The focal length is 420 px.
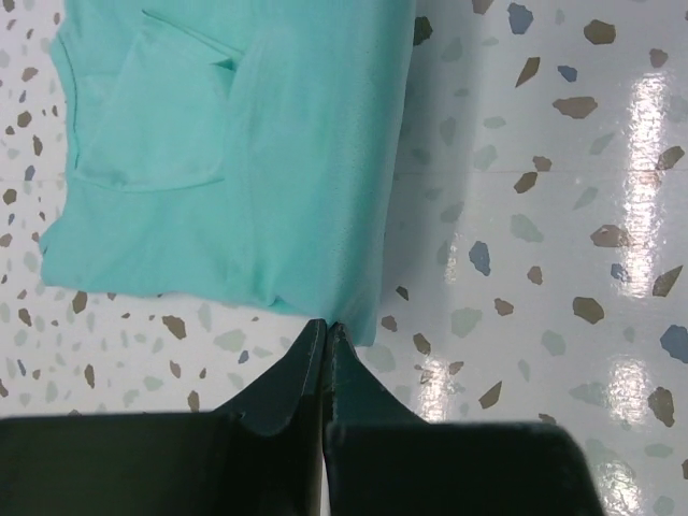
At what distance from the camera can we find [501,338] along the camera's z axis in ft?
0.765

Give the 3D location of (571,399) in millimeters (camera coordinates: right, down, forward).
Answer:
(117, 73, 221)

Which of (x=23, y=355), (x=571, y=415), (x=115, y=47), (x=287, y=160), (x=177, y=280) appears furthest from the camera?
(x=23, y=355)

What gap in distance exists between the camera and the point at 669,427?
206 millimetres

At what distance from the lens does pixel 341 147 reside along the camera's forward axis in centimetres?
15.4

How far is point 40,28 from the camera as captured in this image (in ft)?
1.206

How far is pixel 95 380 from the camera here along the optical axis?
34.0cm

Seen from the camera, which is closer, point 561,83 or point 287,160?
point 561,83

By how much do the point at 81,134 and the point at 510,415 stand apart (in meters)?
0.387

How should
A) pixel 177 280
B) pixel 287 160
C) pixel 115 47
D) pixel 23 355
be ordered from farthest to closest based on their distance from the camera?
pixel 23 355, pixel 115 47, pixel 177 280, pixel 287 160

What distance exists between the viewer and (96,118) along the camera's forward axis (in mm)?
342

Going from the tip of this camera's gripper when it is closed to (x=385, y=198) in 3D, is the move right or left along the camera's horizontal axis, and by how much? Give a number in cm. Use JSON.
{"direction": "right", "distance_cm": 2.2}

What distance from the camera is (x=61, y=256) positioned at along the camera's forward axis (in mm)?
354

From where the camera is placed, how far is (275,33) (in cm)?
28.4

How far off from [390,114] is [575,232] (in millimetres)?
127

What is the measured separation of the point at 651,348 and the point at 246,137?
0.894 ft

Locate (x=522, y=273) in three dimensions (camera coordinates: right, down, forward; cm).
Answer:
(9.5, 0.7, 23.0)

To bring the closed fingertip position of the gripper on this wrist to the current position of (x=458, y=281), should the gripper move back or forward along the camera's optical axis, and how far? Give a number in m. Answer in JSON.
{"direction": "forward", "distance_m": 0.094}

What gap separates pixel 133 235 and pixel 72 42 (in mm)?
180

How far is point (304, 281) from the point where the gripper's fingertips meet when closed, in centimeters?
12.0

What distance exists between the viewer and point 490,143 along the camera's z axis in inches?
9.30

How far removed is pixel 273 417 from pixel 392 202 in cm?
19.9

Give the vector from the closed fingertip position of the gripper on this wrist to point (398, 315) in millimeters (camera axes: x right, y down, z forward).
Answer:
(37, 8, 105)

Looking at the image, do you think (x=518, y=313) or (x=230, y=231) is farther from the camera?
(x=230, y=231)

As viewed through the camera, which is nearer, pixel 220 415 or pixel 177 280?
pixel 220 415

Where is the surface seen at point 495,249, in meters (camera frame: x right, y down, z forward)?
(0.081, -0.006, 0.235)

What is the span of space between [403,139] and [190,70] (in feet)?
0.573
